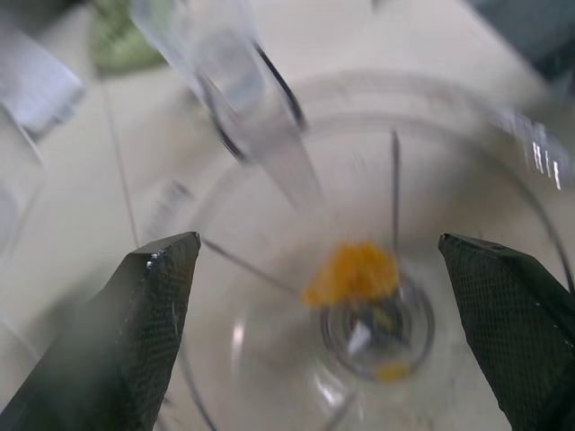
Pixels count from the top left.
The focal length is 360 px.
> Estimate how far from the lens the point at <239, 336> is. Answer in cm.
27.5 cm
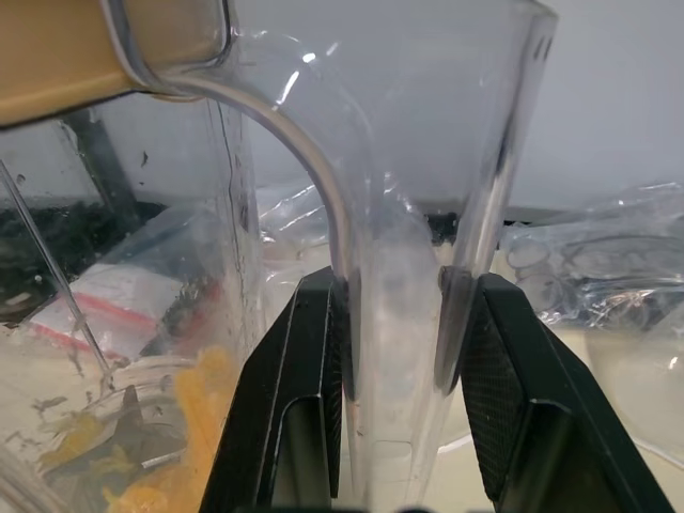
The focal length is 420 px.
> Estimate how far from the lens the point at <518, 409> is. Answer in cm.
6.1 cm
